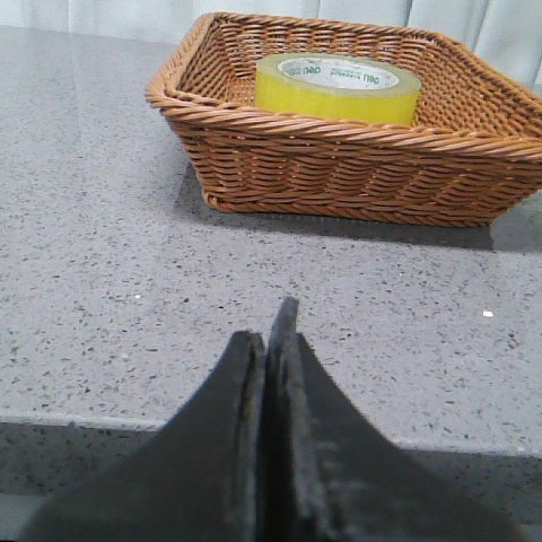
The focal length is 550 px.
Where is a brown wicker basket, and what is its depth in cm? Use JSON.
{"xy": [363, 169], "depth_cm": 28.8}
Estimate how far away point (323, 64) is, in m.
0.413
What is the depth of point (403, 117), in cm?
35.1
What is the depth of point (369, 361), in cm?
22.0
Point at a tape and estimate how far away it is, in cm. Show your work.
Position in the image: (337, 89)
Edge pixels: (255, 78), (418, 95)
Span in pixels = √((418 − 255)² + (95 − 78)²) = 164 px
Actual span ≈ 10.5 cm
Depth = focal length × actual span / span in pixels = 550 × 10.5 / 164 = 35.2 cm
